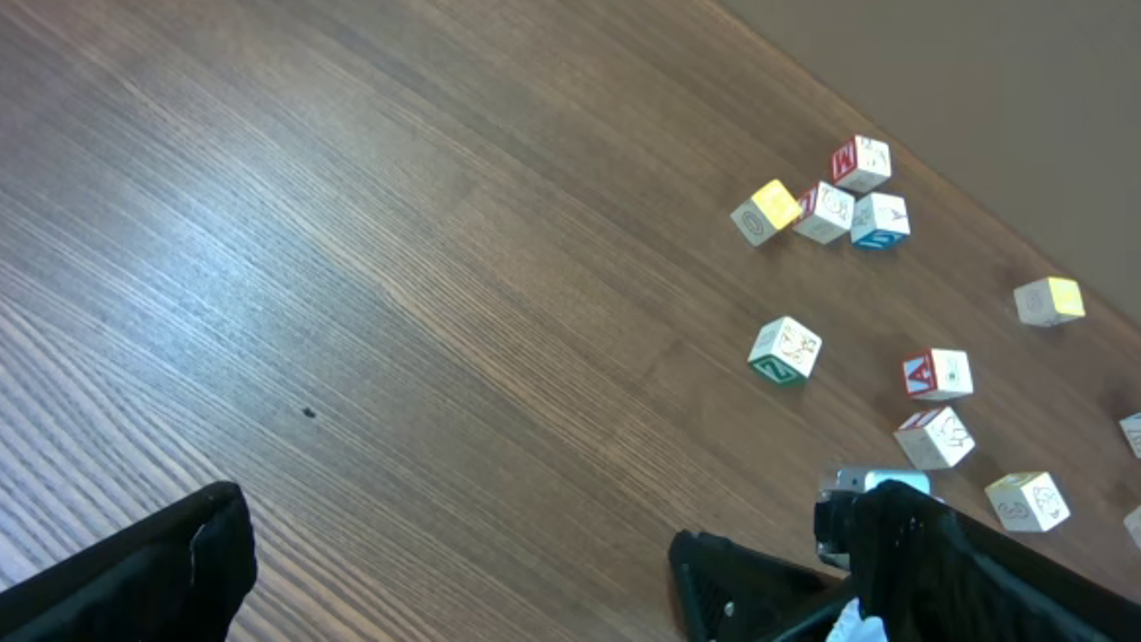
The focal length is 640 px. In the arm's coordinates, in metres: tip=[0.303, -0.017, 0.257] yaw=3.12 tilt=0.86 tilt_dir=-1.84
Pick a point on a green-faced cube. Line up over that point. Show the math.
Green-faced cube: at (789, 345)
Spot straight below the gripper: (418, 532)
Gap right in the picture: about 0.221 m
Gap up in the picture: about 0.113 m
Picture right, in the arm's axes = (cos(yaw), sin(yaw)) = (cos(3.12), sin(3.12)) = (-1.000, 0.022)
Picture up, in the arm's axes = (-sin(yaw), cos(yaw)) = (-0.022, -1.000)
Move = gap right * picture right + gap up * picture up = 0.221 * (-1.000, 0.022) + 0.113 * (-0.022, -1.000) = (-0.223, -0.108) m
New position = tip + move = (0.303, -0.017) + (-0.223, -0.108) = (0.080, -0.125) m
Distance to move = sqrt((-0.223)^2 + (-0.108)^2) = 0.248 m
Lined up before the move (within 0.02 m)? 0.248 >= 0.02, so no
